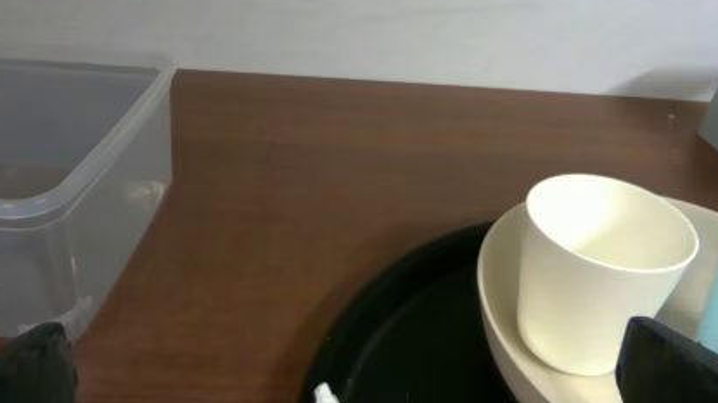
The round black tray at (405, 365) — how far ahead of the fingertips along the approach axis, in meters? Roughly 0.142 m ahead of the tips.
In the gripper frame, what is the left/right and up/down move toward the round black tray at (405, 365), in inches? It's 1.2 in to the right and 6.1 in down in the gripper's frame.
